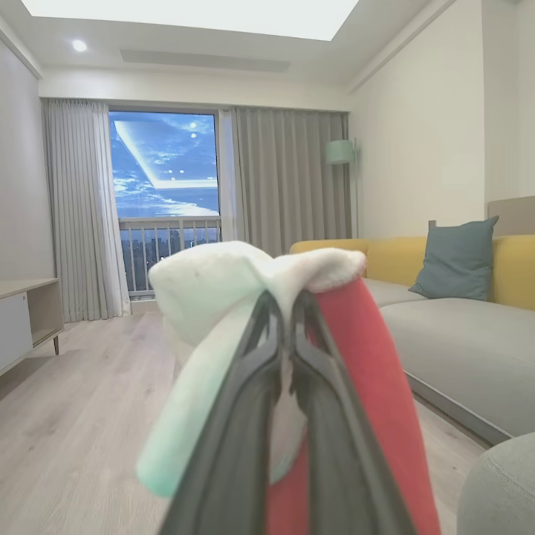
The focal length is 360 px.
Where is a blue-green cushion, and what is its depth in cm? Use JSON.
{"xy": [455, 257], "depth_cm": 185.9}
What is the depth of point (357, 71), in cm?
348.6
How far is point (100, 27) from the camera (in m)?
2.700
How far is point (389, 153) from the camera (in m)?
3.189
